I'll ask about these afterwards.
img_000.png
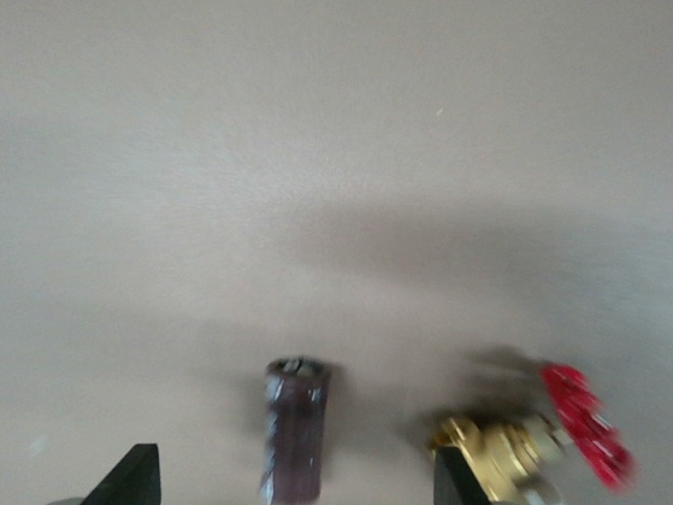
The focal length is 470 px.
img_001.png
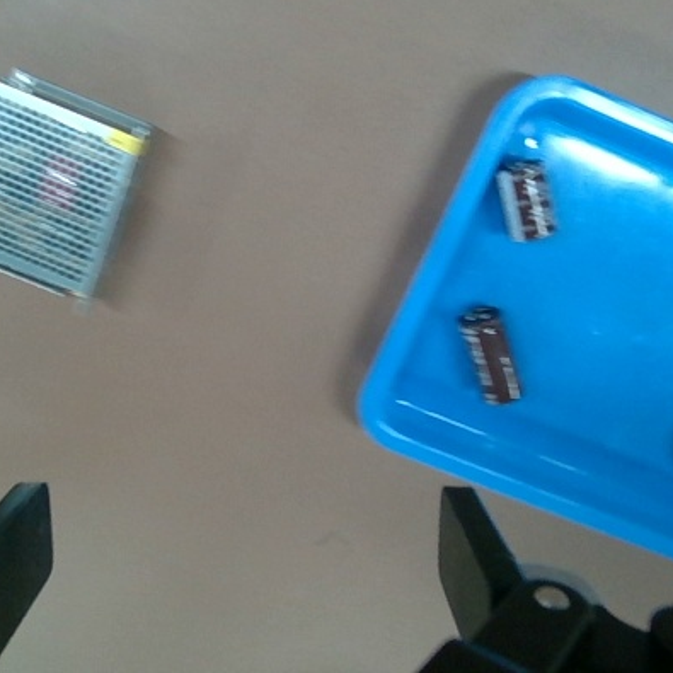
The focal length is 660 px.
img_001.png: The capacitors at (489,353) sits 11.9 in from the gripper's fingertips.
